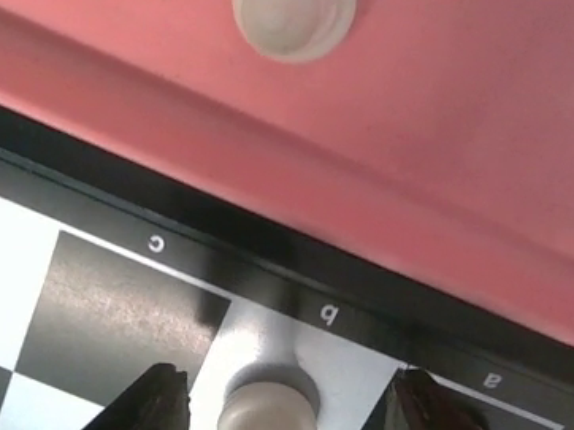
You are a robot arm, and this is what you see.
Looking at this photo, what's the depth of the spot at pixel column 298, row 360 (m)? 0.112 m
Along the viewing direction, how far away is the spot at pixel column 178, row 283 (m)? 0.108 m
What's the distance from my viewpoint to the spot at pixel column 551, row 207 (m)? 0.113 m
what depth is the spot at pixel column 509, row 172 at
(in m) 0.111 m
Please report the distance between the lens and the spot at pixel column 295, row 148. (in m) 0.110 m
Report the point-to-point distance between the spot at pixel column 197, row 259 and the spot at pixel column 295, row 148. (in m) 0.026 m
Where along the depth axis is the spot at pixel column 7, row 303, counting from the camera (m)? 0.111 m
